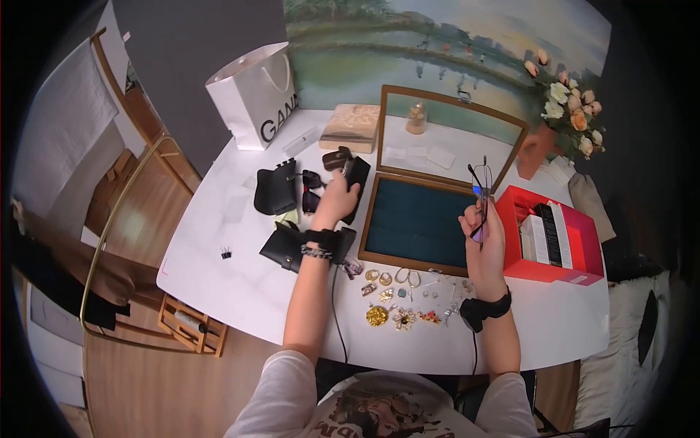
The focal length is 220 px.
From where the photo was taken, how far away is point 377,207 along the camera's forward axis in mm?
545

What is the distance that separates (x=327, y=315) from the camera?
40.3cm

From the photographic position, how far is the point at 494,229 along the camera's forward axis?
27.9cm

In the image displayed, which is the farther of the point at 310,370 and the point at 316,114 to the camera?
the point at 316,114

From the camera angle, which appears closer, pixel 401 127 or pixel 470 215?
pixel 470 215

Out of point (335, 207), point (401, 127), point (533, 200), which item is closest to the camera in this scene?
point (335, 207)

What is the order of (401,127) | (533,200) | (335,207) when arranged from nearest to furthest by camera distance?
(335,207) → (533,200) → (401,127)

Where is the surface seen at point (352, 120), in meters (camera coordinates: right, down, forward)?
(-0.001, -0.380, 0.717)

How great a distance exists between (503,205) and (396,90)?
40.4cm

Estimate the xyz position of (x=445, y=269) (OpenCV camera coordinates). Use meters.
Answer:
(0.214, 0.092, 0.480)

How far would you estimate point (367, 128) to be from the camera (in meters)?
0.696

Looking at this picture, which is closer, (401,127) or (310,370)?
(310,370)

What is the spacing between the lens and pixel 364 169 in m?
0.519

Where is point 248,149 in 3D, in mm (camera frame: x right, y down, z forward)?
(-380, -294, 719)

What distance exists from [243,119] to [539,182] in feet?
3.500

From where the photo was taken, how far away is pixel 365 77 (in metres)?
0.675

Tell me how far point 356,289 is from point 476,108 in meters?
0.477

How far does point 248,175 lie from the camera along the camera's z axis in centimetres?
65.7

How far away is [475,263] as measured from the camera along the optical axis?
12.07 inches

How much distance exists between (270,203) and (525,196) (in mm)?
717

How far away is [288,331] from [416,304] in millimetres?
274

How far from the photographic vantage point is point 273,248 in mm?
509

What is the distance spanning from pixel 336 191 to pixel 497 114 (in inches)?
15.40
